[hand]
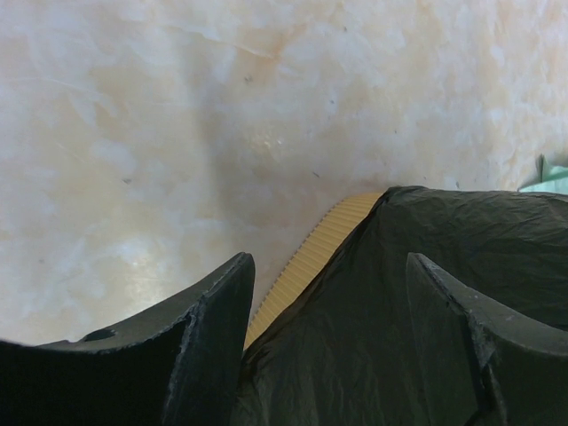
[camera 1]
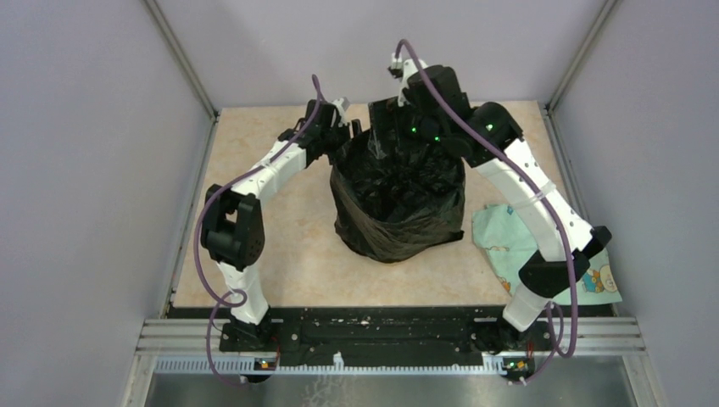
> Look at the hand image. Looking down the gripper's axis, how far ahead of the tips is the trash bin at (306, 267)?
The trash bin at (306, 267) is 2.6 inches ahead.
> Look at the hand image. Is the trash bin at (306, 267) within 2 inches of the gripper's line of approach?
No.
